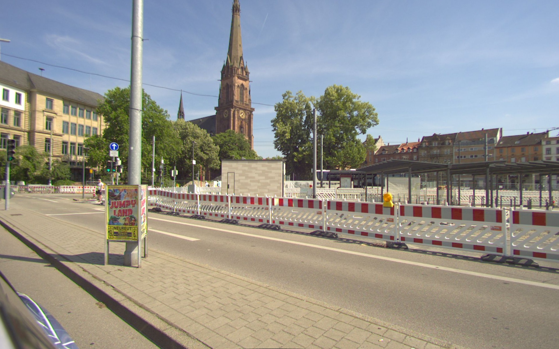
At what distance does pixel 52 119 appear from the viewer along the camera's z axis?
200 ft

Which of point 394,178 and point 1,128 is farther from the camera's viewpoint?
point 1,128

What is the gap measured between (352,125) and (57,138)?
2417 inches

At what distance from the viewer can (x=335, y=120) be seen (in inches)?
2196

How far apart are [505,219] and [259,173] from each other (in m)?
12.8

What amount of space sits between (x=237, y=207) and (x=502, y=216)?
13346 mm

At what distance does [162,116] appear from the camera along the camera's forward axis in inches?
2441

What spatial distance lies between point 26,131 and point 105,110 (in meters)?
17.1

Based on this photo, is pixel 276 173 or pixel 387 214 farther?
pixel 276 173

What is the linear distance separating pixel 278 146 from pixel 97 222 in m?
48.3

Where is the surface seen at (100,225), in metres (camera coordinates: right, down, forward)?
(-5.93, 1.72, 9.89)

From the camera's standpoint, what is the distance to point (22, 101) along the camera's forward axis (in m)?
57.2

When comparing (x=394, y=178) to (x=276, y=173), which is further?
(x=394, y=178)

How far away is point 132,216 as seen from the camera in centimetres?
1324

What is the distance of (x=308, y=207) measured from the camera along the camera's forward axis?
9056 mm

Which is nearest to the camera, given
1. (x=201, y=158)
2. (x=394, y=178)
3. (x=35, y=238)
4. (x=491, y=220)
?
(x=491, y=220)

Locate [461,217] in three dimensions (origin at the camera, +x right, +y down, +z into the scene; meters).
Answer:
(4.07, 0.95, 6.36)

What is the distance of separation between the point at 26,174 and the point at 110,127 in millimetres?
16299

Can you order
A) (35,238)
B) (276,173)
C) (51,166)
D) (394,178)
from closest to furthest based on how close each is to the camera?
(35,238) → (276,173) → (394,178) → (51,166)

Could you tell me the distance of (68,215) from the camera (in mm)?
13699

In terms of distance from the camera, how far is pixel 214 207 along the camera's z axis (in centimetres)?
2027

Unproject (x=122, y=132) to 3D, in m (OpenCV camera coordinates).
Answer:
(-31.53, -8.19, 59.86)

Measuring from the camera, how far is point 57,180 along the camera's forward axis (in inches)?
2016
